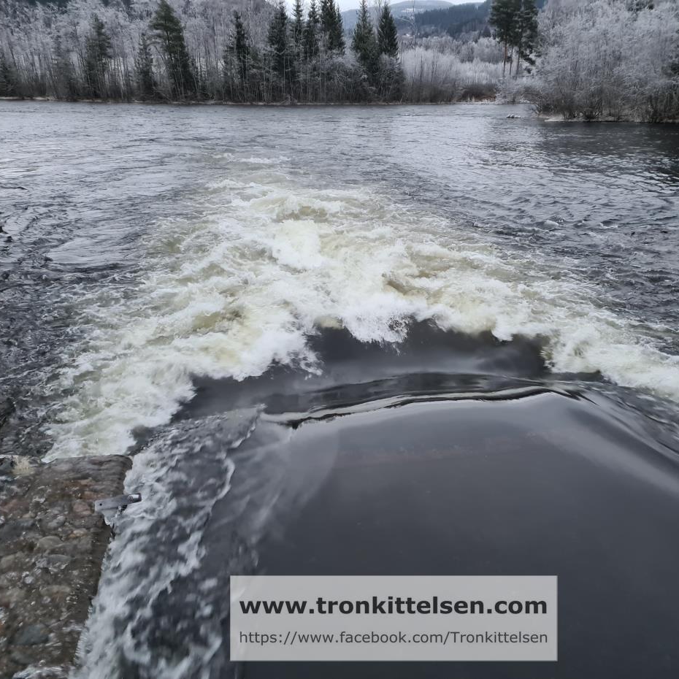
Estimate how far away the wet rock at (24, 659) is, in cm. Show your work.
Edges: (11, 653), (34, 662)
Real size ≈ 10.7 cm
Size in pixels = √((34 - 11)² + (662 - 653)²) = 25 px
Focal length ≈ 480 px
Depth = focal length × real size / size in pixels = 480 × 10.7 / 25 = 205.4 cm
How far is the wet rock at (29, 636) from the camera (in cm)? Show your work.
Edges: (13, 637), (49, 637)
Real size ≈ 15.7 cm
Size in pixels = 49 - 13 = 36 px
Depth = focal length × real size / size in pixels = 480 × 15.7 / 36 = 209.3 cm
